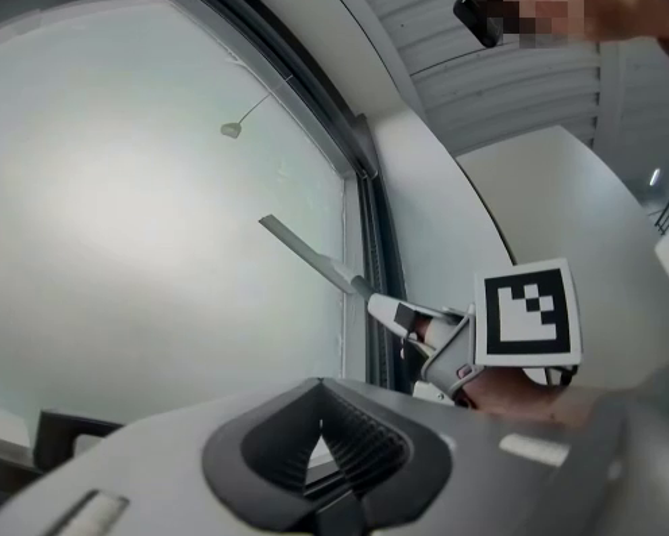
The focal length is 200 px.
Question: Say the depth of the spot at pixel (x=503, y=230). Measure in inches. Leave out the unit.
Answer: 15.5

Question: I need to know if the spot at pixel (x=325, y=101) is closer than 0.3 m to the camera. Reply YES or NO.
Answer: NO

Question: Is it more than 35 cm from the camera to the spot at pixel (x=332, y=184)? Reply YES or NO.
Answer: YES

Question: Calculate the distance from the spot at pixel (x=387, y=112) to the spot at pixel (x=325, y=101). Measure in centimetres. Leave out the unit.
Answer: 74.2

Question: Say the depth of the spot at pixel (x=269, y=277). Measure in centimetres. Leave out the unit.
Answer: 26.9

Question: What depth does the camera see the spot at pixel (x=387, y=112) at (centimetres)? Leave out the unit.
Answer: 96.4

